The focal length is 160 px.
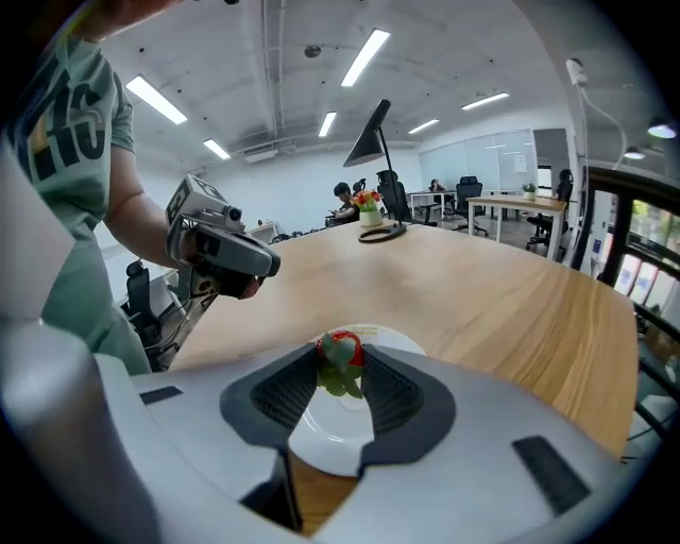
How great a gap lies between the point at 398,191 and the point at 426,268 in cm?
158.4

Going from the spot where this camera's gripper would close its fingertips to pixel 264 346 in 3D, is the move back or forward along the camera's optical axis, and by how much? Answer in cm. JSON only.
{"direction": "forward", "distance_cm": 10.5}

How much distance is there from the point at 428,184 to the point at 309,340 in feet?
23.08

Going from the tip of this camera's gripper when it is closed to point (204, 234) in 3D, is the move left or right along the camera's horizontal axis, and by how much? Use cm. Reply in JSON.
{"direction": "left", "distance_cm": 14.6}

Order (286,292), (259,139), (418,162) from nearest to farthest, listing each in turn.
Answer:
(286,292) → (259,139) → (418,162)

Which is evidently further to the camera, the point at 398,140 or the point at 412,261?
the point at 398,140

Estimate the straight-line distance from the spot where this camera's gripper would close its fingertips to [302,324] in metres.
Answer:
0.15

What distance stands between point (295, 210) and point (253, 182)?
1686 millimetres

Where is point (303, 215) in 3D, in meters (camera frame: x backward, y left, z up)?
(-5.115, 1.243, 1.781)

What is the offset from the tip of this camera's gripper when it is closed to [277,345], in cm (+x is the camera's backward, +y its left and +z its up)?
(-10.4, 8.4, -6.0)

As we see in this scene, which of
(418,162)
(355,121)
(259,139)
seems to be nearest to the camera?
(259,139)

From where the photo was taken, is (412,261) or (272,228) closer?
(412,261)

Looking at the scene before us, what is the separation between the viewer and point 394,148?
490.7 centimetres

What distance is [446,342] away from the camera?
158mm

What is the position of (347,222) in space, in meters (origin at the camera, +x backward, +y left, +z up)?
(-2.055, -0.097, 0.604)

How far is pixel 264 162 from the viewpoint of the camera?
13.907 feet

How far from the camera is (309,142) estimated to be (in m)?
4.06

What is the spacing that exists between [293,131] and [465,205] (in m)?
4.87

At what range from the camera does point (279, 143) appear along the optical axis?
12.511 feet

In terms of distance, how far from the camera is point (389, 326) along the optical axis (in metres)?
0.20

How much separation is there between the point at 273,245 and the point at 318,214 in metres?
4.62

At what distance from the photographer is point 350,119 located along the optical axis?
3.97 m

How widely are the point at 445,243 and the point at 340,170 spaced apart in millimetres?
5482

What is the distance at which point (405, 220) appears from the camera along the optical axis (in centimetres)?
180.1

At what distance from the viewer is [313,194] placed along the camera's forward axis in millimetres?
4962

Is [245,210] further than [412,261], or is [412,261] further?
[245,210]

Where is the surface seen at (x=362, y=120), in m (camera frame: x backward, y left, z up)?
(-4.051, -0.719, 4.788)
